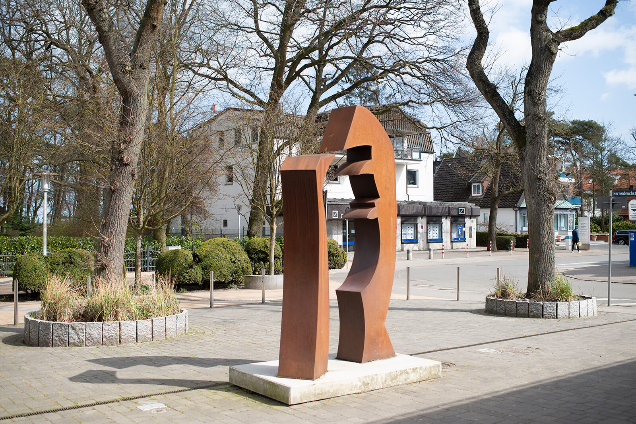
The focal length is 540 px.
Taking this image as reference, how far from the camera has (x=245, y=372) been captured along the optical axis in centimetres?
592

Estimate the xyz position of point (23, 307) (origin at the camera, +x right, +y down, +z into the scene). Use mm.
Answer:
(-6916, 2256, 12727)

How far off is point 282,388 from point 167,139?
10.6 meters

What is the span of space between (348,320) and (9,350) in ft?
16.9

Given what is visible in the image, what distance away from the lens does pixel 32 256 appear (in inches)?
553

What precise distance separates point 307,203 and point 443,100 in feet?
57.8

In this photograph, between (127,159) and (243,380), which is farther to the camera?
(127,159)

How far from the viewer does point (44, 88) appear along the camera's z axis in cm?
1786

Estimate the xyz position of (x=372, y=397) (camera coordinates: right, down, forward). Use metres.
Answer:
(0.57, 1.95, 5.69)

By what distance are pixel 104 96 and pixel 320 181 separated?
34.9ft

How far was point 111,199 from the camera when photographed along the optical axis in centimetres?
1067

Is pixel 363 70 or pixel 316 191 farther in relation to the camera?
pixel 363 70

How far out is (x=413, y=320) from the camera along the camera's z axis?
1101 centimetres

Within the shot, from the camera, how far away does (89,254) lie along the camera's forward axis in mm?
13977

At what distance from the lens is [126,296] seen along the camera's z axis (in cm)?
875

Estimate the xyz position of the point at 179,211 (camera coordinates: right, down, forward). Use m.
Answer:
(-4.00, -0.03, 15.70)

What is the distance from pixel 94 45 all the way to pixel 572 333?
19289 millimetres

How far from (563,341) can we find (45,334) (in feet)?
26.6

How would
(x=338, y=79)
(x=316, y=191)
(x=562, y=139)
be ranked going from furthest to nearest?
1. (x=562, y=139)
2. (x=338, y=79)
3. (x=316, y=191)

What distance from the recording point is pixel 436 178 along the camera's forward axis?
59.2m

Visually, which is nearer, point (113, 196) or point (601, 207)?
point (113, 196)

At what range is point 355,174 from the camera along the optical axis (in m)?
6.50

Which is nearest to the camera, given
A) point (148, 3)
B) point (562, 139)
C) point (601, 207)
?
point (148, 3)
